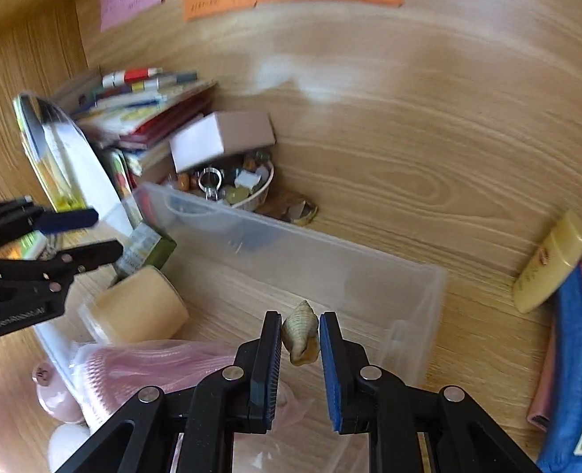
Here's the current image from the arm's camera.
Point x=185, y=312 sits 7.2in from the camera.
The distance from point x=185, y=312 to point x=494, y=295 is 10.5in.
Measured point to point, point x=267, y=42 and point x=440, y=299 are 9.3in apart.
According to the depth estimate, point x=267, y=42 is 7.7in from the camera.
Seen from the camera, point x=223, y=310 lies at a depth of 8.4in.
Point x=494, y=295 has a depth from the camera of 7.9in.
